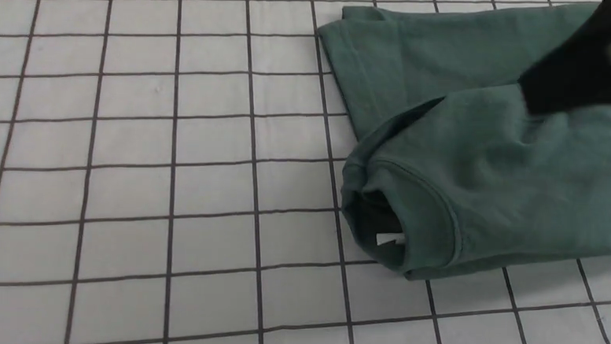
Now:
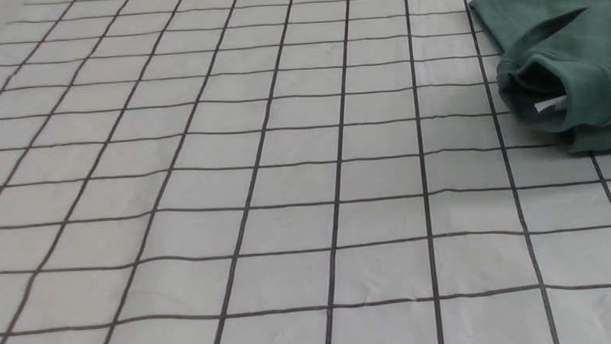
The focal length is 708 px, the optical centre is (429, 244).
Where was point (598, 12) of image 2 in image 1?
[448, 111]
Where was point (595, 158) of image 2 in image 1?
[430, 282]
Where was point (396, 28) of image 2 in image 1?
[236, 58]
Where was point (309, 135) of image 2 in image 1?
[134, 231]
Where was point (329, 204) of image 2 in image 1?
[157, 342]
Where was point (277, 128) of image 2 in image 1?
[98, 219]
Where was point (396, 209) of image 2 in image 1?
out of view
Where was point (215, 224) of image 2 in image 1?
out of view
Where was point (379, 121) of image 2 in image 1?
[213, 213]
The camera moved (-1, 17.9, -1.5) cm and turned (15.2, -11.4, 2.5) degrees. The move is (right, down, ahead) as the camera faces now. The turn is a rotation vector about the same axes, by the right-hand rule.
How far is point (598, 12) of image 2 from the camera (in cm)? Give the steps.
Match in image 1: (448, 111)
Lens distortion: small
Corrected for the turn = (448, 111) rotated by (-15.2, 11.4, -2.5) degrees = (589, 296)
Disparity in y = 296 − 12 = 284 px
Pixels from centre = 296 − 244 = 52 px
Depth = (focal length × move down − pixels from centre × move ahead) ÷ disparity = (708 × 17.9 − 52 × (-1.5)) ÷ 284 = (12673.2 − (-78)) ÷ 284 = 12751.2 ÷ 284 = 44.9 cm
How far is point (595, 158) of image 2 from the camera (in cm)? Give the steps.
Match in image 1: (430, 282)
Lens distortion: small
Corrected for the turn = (430, 282) rotated by (-15.2, 11.4, -2.5) degrees = (584, 478)
Disparity in y = 478 − 158 = 320 px
Pixels from centre = 478 − 244 = 234 px
Depth = (focal length × move down − pixels from centre × move ahead) ÷ disparity = (708 × 17.9 − 234 × (-1.5)) ÷ 320 = (12673.2 − (-351)) ÷ 320 = 13024.2 ÷ 320 = 40.7 cm
